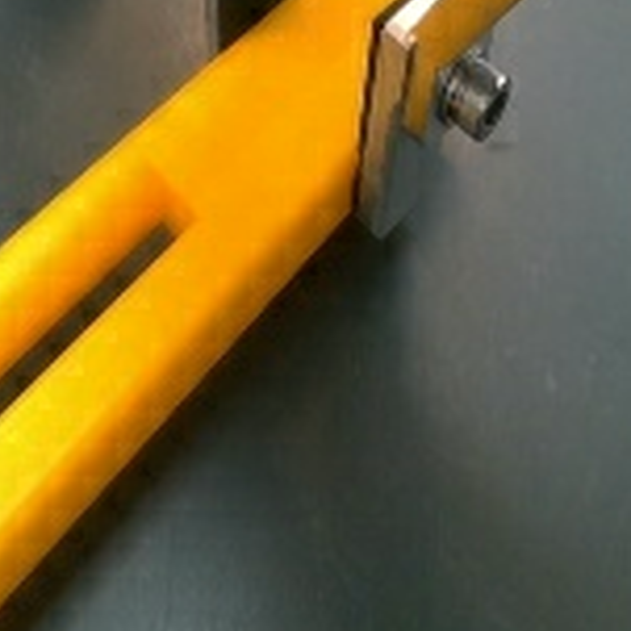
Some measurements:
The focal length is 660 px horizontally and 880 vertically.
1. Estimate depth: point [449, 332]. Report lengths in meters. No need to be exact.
Around 0.14 meters.
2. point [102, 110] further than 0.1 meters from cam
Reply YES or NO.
YES
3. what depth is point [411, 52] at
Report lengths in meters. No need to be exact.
About 0.10 meters.
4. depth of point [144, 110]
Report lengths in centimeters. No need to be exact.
17 centimeters or so.
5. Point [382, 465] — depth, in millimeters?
Estimated at 131 millimeters.
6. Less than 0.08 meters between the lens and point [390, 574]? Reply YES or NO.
NO
